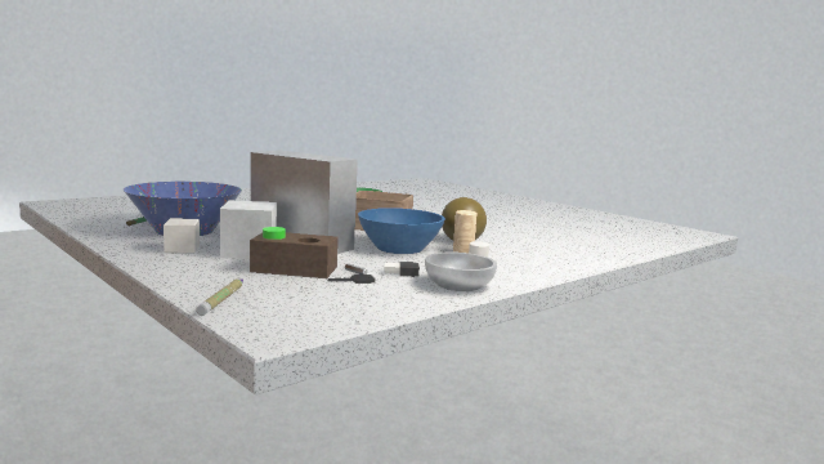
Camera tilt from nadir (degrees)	78
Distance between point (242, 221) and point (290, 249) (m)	0.095
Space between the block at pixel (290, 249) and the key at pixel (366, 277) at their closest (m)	0.007
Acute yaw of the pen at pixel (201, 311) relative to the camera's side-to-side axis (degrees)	84
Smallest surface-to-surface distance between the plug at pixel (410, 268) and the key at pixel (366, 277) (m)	0.020
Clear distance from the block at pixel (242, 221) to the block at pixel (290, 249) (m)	0.010
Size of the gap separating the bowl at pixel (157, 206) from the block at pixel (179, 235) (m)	0.024
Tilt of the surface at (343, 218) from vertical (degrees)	0
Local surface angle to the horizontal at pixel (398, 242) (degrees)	54
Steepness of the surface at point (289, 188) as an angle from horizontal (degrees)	90
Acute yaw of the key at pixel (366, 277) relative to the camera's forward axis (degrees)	72
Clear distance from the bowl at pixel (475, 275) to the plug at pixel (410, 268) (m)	0.014
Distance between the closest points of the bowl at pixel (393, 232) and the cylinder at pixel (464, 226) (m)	0.014
